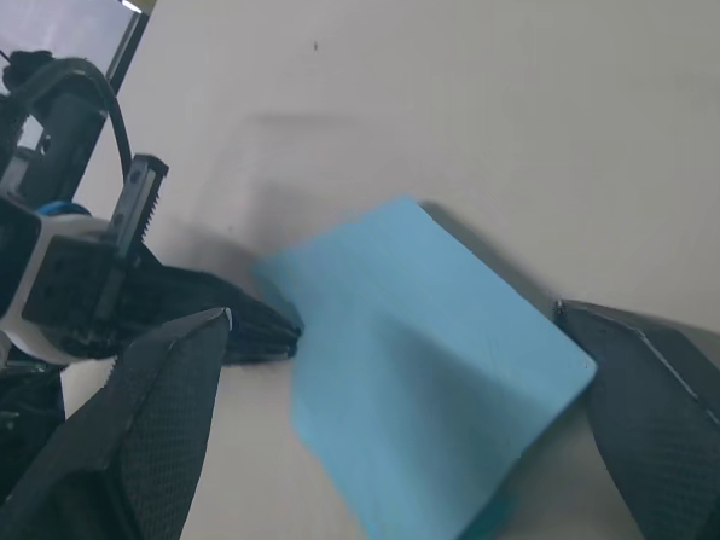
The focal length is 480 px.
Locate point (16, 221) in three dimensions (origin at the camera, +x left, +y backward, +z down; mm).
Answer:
(125, -168, -18)

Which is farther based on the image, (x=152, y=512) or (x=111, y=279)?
(x=111, y=279)

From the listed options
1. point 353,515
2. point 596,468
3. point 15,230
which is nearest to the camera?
point 596,468

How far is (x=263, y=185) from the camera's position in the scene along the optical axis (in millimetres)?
229

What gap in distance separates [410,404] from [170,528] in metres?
0.061

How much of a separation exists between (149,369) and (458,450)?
2.52 inches

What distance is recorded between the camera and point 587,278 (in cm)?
10.5

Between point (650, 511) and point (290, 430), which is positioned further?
point (290, 430)

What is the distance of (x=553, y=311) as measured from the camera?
4.23 inches

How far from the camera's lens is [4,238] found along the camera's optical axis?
0.165 m

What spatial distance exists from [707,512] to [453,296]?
6.5 cm

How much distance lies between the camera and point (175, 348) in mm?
72

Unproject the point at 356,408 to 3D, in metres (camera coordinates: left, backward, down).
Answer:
(0.001, -0.128, 0.038)

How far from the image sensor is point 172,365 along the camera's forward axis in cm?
7.0

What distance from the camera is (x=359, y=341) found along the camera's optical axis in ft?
0.451

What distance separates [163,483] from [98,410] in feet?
0.049

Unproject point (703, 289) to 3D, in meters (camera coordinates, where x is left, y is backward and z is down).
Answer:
(-0.066, -0.090, 0.004)

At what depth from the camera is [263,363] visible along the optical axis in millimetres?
185

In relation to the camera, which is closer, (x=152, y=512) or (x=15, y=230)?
(x=152, y=512)

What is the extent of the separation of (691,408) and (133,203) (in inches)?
7.50

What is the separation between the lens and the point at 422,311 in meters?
0.122

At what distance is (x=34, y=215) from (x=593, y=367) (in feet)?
0.634

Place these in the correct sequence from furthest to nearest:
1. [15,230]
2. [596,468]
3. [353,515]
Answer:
[15,230], [353,515], [596,468]
